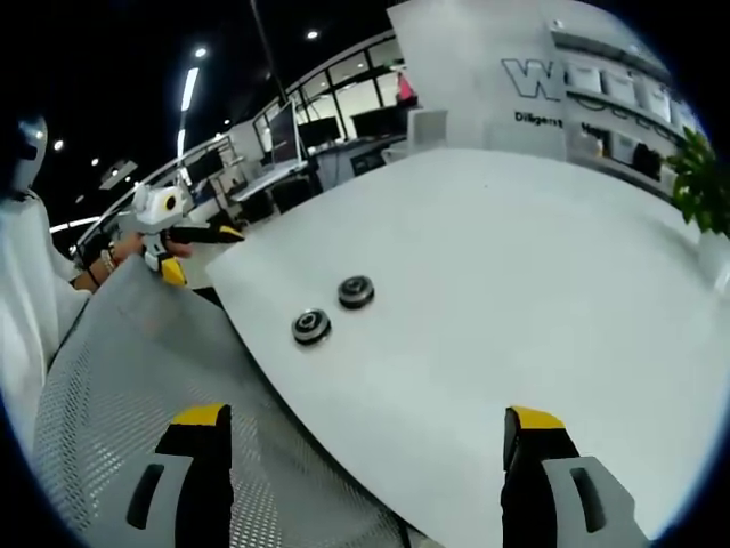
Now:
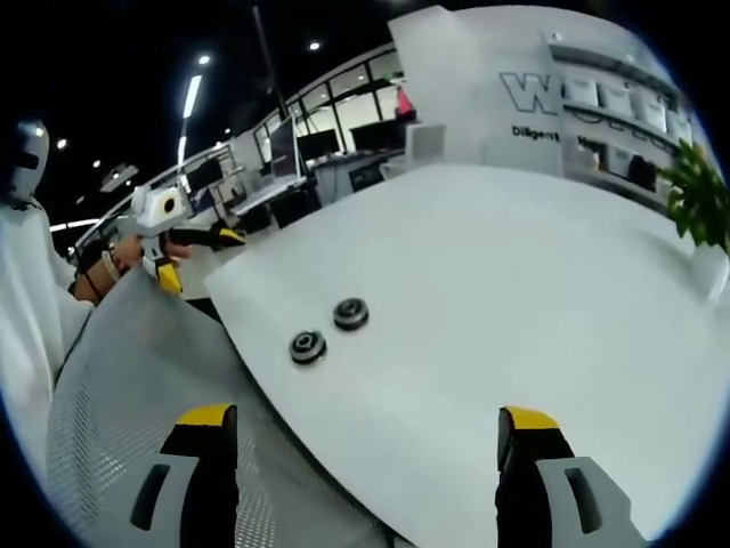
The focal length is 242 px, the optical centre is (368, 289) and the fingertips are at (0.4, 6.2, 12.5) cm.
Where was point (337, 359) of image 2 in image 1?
[341, 339]
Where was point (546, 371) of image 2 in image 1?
[551, 359]
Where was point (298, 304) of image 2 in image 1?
[299, 288]
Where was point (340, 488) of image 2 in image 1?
[348, 476]
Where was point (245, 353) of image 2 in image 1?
[247, 337]
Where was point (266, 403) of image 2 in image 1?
[270, 390]
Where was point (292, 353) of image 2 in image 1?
[295, 333]
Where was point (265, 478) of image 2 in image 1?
[267, 466]
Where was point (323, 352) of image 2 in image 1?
[327, 332]
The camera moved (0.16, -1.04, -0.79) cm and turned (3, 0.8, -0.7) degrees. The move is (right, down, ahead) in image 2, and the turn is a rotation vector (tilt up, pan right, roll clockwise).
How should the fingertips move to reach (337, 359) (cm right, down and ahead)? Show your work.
Same point in image 1: (341, 339)
Lens distortion: small
Without the rotation = (341, 339) rotated by (-3, -0.8, 0.7) degrees = (337, 352)
Disparity in y = 352 - 359 = -7 px, too small to triangulate
Depth ~ 25.6 cm
Right of the camera ~ -3.5 cm
Down from the camera ~ 7.6 cm
From the fingertips = (right, down, depth) - fingertips = (-3.5, 7.6, 25.6) - (0.4, 6.2, 12.5) = (-3.9, 1.4, 13.1) cm
Would closing now pinch that exact spot? no
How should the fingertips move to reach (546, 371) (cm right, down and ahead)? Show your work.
Same point in image 1: (551, 359)
Lens distortion: too large to triangulate
Depth ~ 17.7 cm
Right of the camera ~ 17.3 cm
Down from the camera ~ 7.9 cm
From the fingertips = (right, down, depth) - fingertips = (17.3, 7.9, 17.7) - (0.4, 6.2, 12.5) = (16.9, 1.7, 5.2) cm
Would closing now pinch that exact spot? no
